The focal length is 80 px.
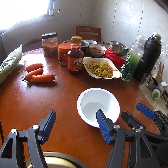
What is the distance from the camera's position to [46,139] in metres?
0.066

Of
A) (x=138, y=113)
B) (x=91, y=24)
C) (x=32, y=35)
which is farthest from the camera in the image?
(x=91, y=24)

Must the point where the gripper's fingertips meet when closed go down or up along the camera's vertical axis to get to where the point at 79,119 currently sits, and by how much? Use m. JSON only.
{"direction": "down", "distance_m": 0.053}

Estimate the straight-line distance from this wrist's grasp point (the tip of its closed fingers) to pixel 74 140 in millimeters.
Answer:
102

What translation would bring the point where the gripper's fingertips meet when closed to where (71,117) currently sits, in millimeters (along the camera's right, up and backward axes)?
(-23, -48, -77)

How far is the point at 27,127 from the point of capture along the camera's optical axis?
154 millimetres

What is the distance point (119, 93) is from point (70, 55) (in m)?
0.238

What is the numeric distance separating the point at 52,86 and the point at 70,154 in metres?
0.232

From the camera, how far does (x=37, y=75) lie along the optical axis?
26.4cm

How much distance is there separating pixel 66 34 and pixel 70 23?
0.661ft

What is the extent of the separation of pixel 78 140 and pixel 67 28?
138.8 cm

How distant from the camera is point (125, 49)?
342 millimetres

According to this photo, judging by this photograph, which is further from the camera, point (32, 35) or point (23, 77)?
point (32, 35)

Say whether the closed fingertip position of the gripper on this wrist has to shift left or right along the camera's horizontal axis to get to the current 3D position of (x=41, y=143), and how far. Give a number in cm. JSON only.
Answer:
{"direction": "left", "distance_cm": 3.0}

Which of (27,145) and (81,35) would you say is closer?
(27,145)

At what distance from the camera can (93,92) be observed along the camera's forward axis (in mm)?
216

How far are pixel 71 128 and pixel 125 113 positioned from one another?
0.140 meters

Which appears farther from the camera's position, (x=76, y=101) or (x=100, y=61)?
(x=100, y=61)

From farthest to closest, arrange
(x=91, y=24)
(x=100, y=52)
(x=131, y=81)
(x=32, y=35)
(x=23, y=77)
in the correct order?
(x=91, y=24)
(x=32, y=35)
(x=100, y=52)
(x=131, y=81)
(x=23, y=77)

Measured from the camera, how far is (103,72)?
1.104ft

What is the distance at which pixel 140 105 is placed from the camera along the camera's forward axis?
0.150m

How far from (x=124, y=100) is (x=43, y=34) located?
0.549 meters

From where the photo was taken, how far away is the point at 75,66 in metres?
0.302

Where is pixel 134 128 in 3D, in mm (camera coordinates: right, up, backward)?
(82, -67, -92)

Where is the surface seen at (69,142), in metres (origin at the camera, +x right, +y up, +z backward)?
(-0.034, -0.144, -0.155)

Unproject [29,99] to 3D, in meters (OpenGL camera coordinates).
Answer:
(-0.185, -0.048, -0.220)

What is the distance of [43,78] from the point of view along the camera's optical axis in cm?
26.1
